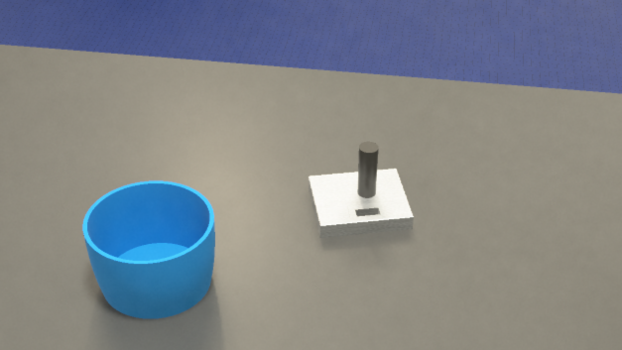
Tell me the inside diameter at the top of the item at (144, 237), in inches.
3 inches
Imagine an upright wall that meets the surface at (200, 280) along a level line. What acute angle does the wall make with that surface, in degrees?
7 deg
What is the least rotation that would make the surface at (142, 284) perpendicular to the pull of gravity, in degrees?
87 deg
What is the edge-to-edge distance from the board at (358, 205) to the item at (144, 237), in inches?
3 inches
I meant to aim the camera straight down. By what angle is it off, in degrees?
53 deg
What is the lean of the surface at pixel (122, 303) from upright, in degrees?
10 deg
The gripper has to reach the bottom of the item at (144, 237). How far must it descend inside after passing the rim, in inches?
2 inches
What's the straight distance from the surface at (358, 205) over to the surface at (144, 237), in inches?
6 inches
